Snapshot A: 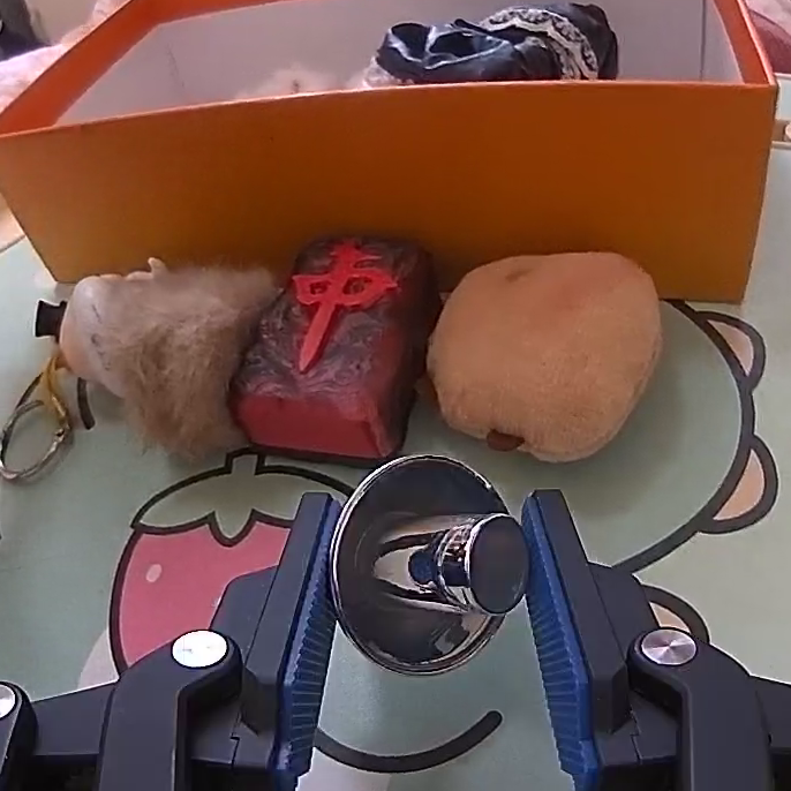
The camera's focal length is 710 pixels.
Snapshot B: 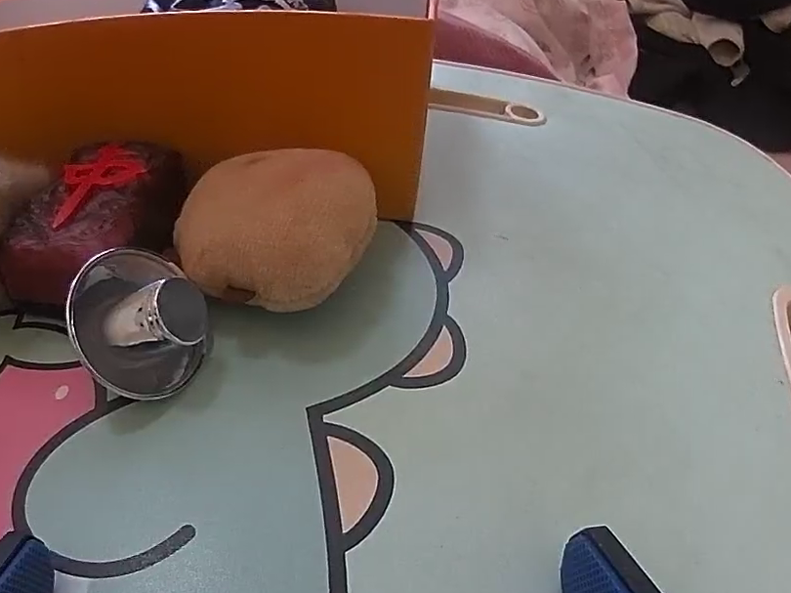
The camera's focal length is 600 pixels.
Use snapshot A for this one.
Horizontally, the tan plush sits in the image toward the right.
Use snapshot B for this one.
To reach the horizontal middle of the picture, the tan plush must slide right.
